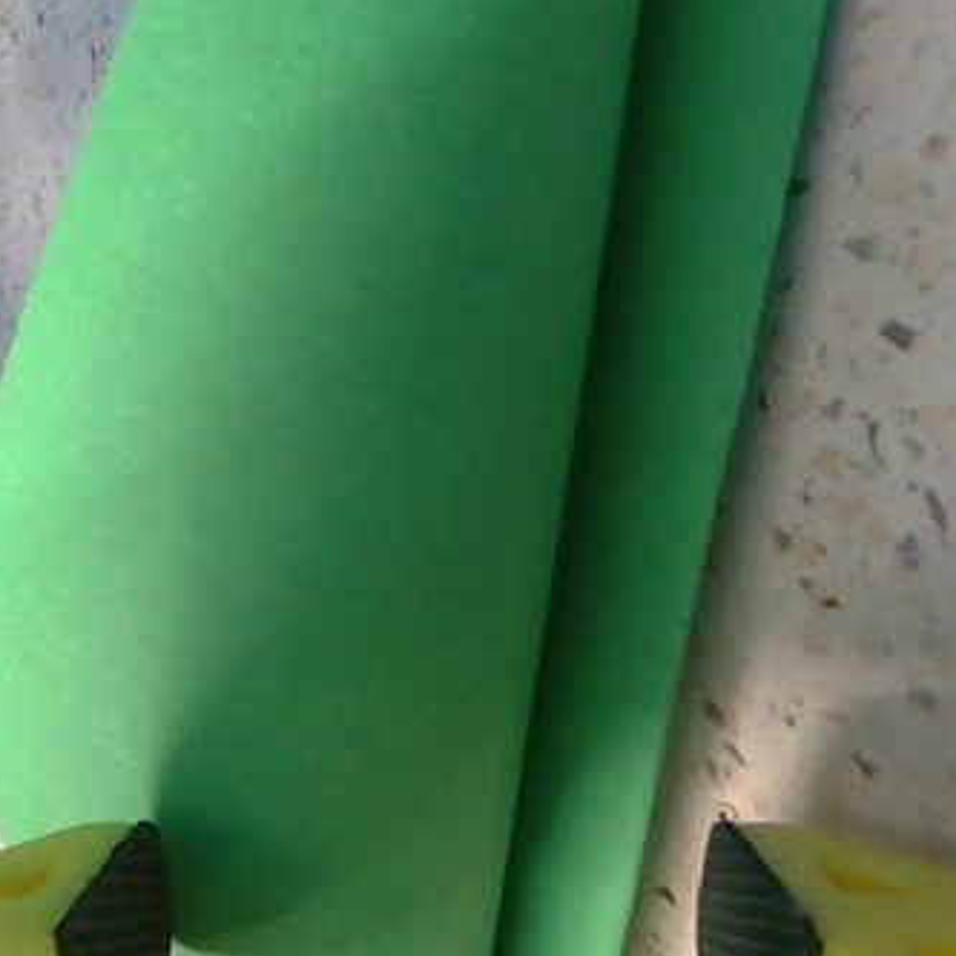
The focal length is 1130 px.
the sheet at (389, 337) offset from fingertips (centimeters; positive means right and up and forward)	(-0.4, 4.2, 1.4)
